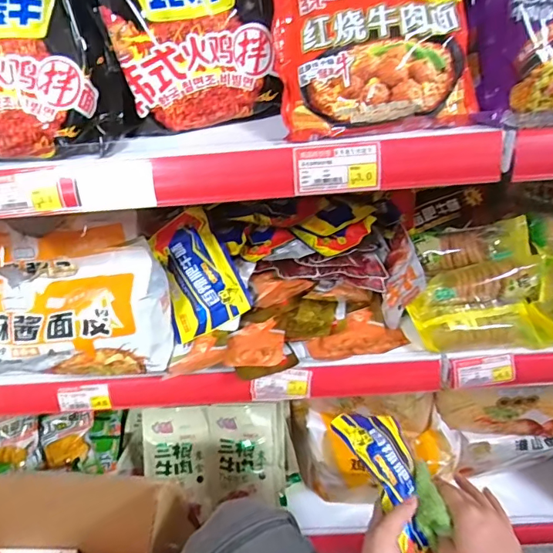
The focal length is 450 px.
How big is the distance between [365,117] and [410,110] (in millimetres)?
37

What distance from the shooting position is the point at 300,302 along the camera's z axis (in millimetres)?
601

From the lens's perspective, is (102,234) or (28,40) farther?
(102,234)

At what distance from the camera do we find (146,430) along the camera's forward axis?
777 mm

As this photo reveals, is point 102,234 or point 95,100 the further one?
point 102,234

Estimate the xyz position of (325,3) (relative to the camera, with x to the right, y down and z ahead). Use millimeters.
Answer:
(39, -222, 362)

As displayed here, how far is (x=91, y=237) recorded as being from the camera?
59.6 cm

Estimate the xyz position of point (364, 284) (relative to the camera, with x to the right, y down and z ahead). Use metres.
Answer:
(0.116, 0.010, 0.605)

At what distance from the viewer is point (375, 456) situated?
0.484 meters

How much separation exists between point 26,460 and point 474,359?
724 millimetres

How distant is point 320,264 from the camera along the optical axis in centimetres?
60.0

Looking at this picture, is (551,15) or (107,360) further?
(107,360)

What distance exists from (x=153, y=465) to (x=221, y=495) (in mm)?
126

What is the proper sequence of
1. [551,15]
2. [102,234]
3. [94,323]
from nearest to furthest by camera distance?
[551,15] < [94,323] < [102,234]

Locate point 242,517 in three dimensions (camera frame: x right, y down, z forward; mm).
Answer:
(-34, 236, 451)

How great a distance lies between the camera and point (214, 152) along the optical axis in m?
0.393

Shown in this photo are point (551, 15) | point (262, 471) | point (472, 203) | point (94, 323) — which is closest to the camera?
point (551, 15)

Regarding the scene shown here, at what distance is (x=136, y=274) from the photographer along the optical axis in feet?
1.708

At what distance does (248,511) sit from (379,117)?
394 millimetres

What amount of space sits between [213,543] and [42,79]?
442 millimetres

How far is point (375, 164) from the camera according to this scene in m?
0.386

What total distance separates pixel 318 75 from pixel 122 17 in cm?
17.0

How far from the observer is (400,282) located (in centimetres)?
59.8
